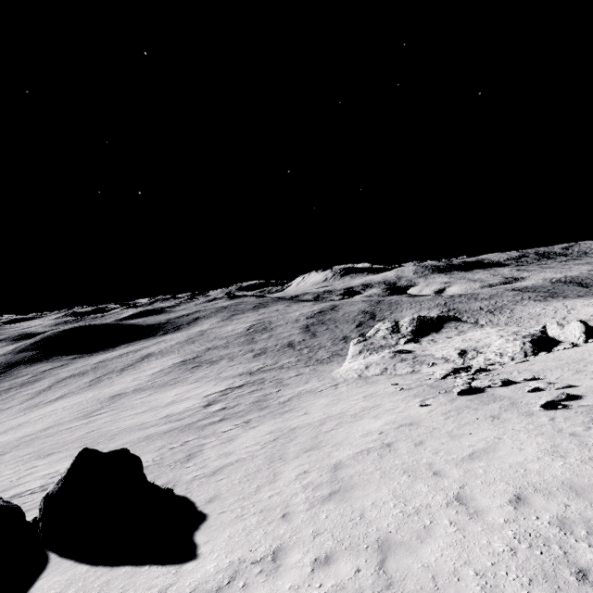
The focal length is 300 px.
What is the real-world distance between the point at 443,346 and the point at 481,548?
3320cm

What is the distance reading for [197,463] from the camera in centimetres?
1323

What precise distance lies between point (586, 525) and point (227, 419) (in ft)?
64.2

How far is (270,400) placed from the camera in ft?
82.4

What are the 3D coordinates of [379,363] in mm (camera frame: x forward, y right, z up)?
(31766, 8884, -7197)

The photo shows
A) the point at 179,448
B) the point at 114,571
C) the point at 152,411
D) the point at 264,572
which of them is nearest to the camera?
the point at 264,572

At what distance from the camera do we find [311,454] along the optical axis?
11.4m

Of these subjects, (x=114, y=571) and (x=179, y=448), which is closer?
(x=114, y=571)

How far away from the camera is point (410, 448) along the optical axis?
9.89 m

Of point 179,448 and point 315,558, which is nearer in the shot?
point 315,558

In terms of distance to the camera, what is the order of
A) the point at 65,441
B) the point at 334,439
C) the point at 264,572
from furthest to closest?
the point at 65,441 → the point at 334,439 → the point at 264,572

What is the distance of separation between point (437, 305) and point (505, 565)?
272 feet

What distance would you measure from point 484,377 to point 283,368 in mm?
29361

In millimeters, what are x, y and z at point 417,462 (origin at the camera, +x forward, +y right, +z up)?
(8789, 3584, -4930)

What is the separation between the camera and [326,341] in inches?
2448

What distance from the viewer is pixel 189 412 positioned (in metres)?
25.8

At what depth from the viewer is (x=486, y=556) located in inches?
191

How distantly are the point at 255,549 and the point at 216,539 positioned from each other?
1.32 meters

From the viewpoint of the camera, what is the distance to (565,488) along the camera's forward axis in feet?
20.0

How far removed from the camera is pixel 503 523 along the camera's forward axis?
550cm

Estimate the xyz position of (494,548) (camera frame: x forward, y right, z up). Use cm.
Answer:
(497, 332, -423)

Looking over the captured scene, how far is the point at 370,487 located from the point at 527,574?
158 inches

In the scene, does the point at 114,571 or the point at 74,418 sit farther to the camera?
the point at 74,418
